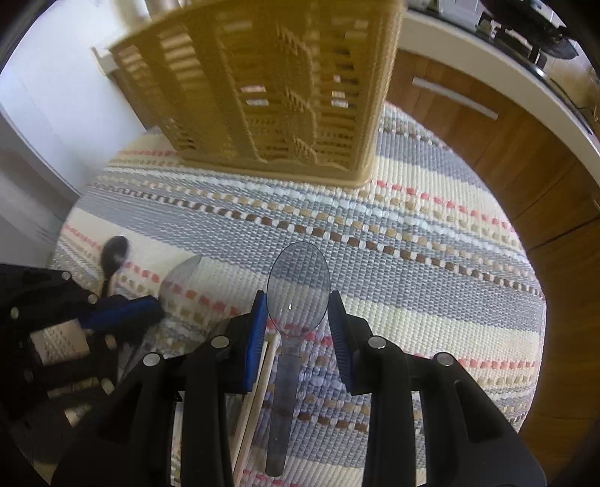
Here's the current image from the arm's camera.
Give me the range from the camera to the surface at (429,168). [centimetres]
17.4 cm

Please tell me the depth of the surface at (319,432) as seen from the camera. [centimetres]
11.3 cm

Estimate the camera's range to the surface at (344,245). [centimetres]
15.6 cm

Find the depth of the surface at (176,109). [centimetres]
12.3 cm

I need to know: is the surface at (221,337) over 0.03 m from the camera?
Yes

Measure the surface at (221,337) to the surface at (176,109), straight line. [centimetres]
14.7 cm

